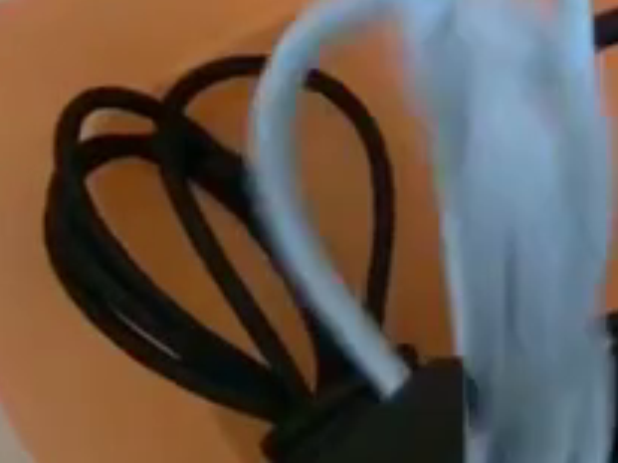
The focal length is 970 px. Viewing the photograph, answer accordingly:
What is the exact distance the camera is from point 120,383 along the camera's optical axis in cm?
21.5

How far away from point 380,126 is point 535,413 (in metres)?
0.10

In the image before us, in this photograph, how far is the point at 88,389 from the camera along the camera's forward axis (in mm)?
216

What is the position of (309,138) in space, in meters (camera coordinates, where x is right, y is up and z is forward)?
(0.001, 0.020, 0.207)

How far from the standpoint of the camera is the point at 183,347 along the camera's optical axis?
0.18 m

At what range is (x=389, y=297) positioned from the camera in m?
0.21

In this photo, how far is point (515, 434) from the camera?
0.371ft

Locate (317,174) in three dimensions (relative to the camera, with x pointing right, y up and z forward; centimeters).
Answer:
(0.3, 1.2, 20.7)

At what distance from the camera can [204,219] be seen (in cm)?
18.6

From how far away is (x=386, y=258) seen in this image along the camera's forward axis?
20.4 centimetres

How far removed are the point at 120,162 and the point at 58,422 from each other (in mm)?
59

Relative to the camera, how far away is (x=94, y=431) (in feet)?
0.71

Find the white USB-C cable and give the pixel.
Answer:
[479,76]
